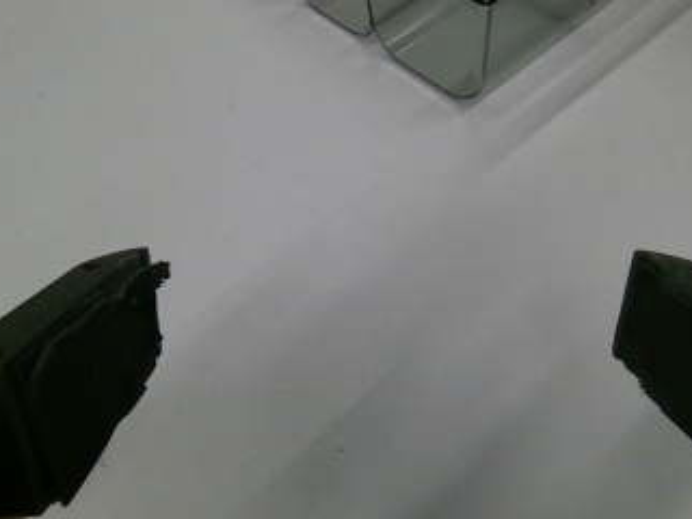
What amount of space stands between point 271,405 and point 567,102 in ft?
0.49

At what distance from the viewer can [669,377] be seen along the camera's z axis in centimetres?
7.1

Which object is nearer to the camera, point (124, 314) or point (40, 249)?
point (124, 314)

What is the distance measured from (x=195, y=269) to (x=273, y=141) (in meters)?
0.06

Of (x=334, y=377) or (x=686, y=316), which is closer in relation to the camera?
(x=686, y=316)

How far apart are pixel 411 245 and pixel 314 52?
0.11 meters

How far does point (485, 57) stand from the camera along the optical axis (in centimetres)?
18.7

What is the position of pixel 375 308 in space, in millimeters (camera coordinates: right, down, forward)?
(9, 15, 145)

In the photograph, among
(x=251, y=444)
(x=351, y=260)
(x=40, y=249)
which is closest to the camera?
(x=251, y=444)

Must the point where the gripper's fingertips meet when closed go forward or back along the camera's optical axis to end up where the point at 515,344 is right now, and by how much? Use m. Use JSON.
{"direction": "forward", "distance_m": 0.020}

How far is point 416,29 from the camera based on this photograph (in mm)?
203

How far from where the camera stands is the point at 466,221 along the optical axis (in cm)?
15.5

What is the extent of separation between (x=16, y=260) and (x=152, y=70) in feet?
0.35

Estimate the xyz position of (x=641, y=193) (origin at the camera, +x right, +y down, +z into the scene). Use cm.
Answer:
(9.5, -2.1, 14.8)

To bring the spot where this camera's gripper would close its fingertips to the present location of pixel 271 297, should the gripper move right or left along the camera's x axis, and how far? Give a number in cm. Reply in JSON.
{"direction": "left", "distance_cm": 3.6}

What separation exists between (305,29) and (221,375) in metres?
0.16

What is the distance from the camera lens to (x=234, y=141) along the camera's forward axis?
19.1 centimetres

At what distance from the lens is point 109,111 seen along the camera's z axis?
21.5 cm

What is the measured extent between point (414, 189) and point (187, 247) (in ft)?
0.28

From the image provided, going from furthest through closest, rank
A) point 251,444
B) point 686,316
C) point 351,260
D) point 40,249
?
point 40,249
point 351,260
point 251,444
point 686,316

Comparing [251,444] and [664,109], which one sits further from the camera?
[664,109]

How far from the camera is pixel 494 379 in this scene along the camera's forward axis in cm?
12.9

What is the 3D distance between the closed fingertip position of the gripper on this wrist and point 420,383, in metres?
0.04

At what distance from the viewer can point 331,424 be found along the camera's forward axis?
0.13m

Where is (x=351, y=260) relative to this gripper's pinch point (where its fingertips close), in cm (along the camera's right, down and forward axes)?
(-1.0, -0.6, 4.2)

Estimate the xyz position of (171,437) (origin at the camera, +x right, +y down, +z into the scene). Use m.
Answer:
(-0.051, 0.052, 0.136)

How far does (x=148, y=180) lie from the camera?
189 millimetres
